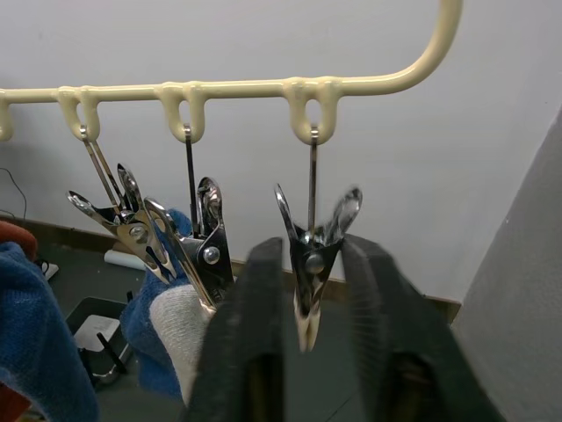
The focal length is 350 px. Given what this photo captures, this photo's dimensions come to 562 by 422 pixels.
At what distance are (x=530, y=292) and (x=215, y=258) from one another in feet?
3.18

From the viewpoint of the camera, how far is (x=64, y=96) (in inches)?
6.03

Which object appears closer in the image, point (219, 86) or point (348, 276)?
point (348, 276)

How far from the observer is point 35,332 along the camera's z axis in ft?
0.64

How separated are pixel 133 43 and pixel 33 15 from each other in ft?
0.86

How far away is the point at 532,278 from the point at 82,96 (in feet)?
3.23

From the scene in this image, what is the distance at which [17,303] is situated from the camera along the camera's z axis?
19.0 centimetres

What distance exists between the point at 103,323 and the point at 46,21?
78.9 cm

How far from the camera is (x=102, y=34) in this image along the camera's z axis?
83.3cm

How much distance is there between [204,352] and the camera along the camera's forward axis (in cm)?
6.4

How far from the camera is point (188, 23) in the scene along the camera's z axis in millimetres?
789

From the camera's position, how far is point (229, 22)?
77.4 cm

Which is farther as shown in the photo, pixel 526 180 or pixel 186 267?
pixel 526 180

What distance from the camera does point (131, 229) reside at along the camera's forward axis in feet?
0.48

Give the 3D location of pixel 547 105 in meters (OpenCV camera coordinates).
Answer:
(0.592, -0.232, 0.753)

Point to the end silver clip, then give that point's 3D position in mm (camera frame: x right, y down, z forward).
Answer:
(309, 255), at (9, 14, 106)

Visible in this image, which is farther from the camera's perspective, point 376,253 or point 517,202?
point 517,202

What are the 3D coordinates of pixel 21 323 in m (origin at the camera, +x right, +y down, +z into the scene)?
(-0.147, 0.065, 0.190)
